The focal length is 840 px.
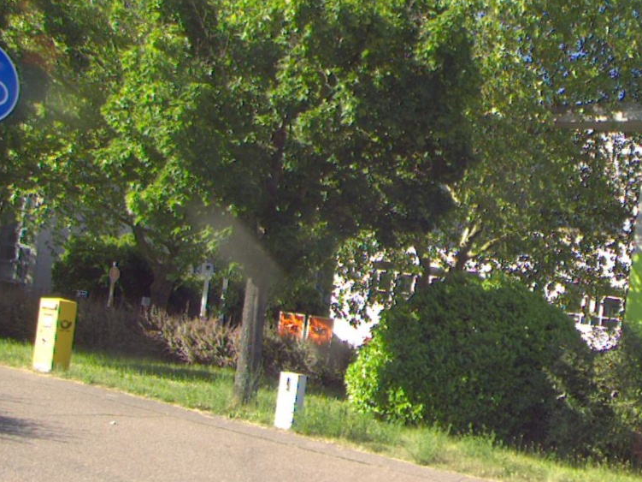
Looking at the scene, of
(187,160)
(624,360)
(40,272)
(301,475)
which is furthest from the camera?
(40,272)

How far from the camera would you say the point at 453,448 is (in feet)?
38.6

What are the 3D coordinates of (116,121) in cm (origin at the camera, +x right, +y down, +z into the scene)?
(-324, -179, 1448)

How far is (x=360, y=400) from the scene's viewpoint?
1488 cm

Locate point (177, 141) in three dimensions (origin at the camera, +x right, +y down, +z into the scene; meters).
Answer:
(-1.82, -1.20, 11.52)

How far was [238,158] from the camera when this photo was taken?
43.0ft

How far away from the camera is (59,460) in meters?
7.98

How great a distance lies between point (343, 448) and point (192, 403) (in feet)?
10.0

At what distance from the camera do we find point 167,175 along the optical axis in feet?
38.7

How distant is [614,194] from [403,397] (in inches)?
481

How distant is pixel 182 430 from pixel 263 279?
397cm

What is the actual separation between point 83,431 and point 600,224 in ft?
62.3

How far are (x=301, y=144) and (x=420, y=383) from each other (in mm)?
4284

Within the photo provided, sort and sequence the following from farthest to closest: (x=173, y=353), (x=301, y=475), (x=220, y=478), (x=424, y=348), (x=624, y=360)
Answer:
(x=173, y=353)
(x=424, y=348)
(x=624, y=360)
(x=301, y=475)
(x=220, y=478)

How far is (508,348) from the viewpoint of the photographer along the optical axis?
14072mm

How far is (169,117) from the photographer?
38.5 feet

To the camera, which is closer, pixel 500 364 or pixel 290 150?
pixel 290 150

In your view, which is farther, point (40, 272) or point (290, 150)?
point (40, 272)

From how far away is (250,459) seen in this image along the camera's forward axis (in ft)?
30.1

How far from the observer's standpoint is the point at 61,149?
29.0m

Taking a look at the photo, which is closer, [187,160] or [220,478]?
[220,478]

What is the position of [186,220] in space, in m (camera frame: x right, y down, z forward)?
(-1.94, -0.25, 12.91)

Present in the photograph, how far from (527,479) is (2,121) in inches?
267
